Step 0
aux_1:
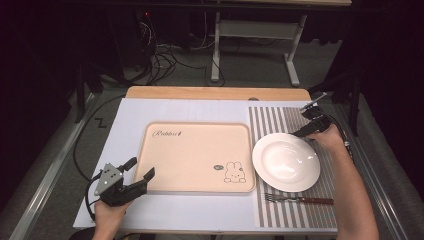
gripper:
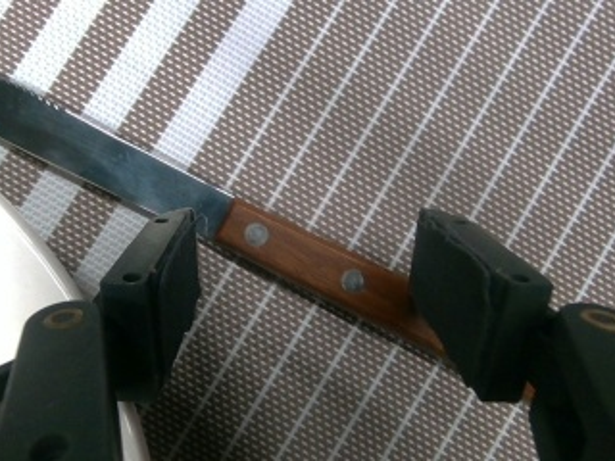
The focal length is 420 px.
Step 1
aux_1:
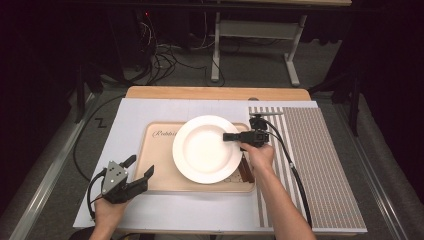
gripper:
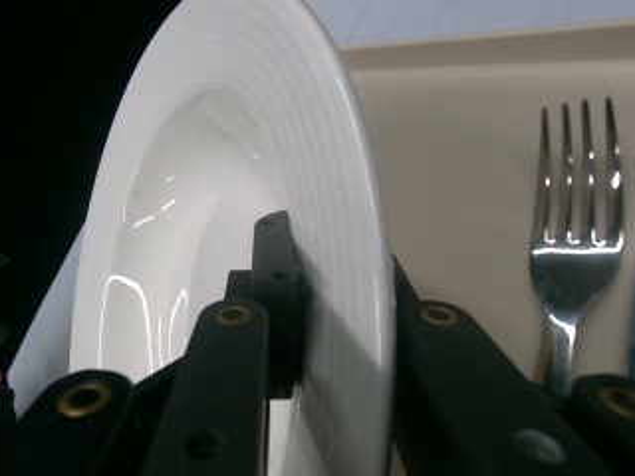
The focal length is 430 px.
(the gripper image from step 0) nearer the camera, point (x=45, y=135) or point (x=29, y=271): point (x=29, y=271)
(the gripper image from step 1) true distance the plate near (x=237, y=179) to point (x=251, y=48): 2.4in
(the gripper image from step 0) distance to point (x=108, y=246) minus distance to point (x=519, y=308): 1.7in
